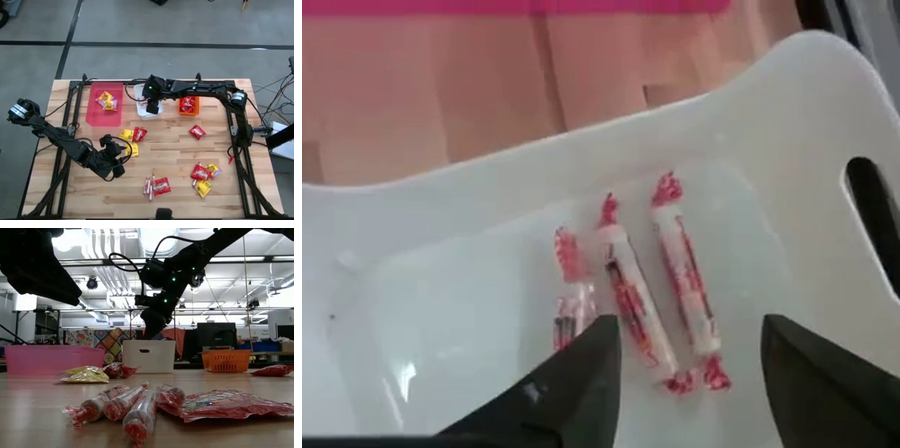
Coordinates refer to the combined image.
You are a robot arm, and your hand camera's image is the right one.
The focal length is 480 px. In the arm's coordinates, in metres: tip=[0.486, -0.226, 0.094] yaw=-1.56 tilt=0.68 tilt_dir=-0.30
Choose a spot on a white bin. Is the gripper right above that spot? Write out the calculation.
White bin: pixel (893, 132)
Going straight down, the gripper lands at: (635, 365)
Error right in the picture ≈ 0.069 m
Error up in the picture ≈ 0.070 m
Picture right, in the arm's axes = (cos(yaw), sin(yaw)) = (cos(-1.56), sin(-1.56)) = (0.011, -1.000)
Picture up, in the arm's axes = (-sin(yaw), cos(yaw)) = (1.000, 0.011)
Move = error right × picture right + error up × picture up = 0.069 × (0.011, -1.000) + 0.070 × (1.000, 0.011) = (0.071, -0.068) m
Goal = tip + move = (0.486, -0.226) + (0.071, -0.068) = (0.557, -0.294) m
Length of the move = √(0.071² + (-0.068)²) = 0.098 m
Lined up (within 0.02 m)? 0.098 ≥ 0.02, so no
